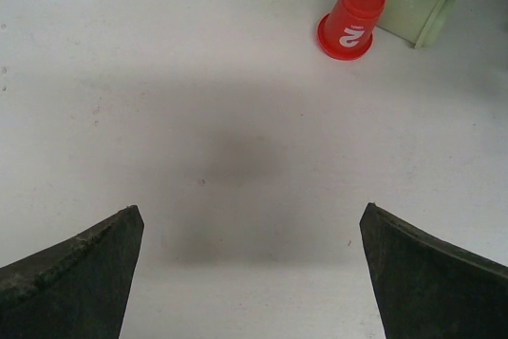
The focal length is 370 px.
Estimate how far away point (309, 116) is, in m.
0.237
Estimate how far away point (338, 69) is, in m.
0.245
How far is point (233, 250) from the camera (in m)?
0.217
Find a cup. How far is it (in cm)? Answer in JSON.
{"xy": [346, 29], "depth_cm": 22.2}
